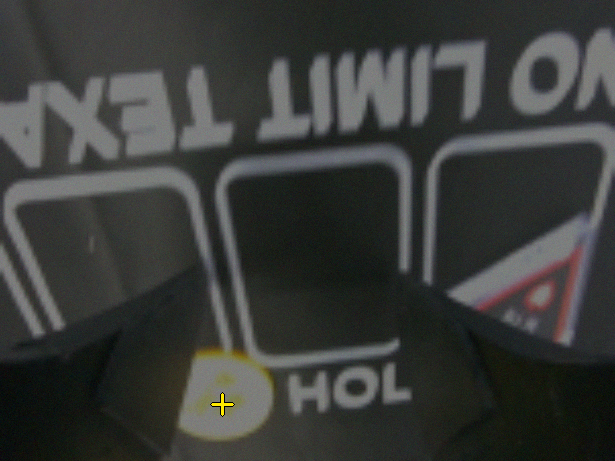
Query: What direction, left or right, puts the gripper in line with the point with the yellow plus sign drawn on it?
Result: Left.
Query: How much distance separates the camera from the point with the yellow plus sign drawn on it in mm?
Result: 179 millimeters.
